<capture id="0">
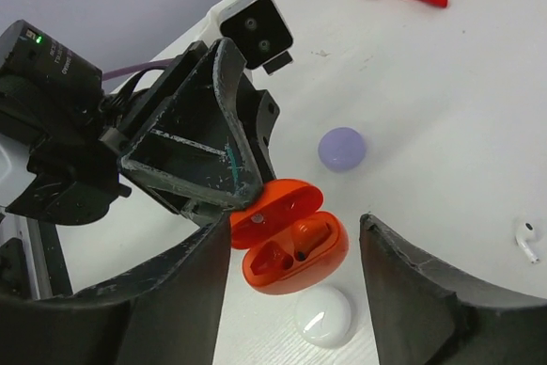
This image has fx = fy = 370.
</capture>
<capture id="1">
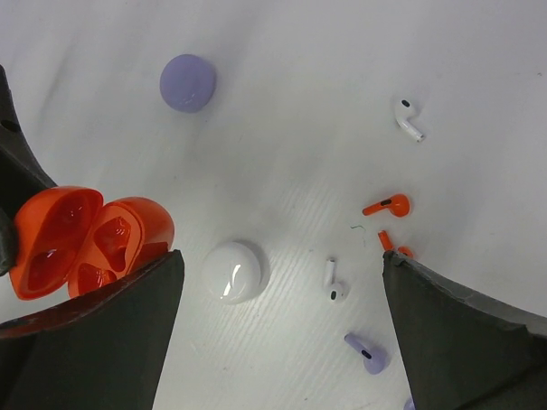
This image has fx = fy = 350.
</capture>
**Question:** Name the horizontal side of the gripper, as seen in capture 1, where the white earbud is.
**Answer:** right

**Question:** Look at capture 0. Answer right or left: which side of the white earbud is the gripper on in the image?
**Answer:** left

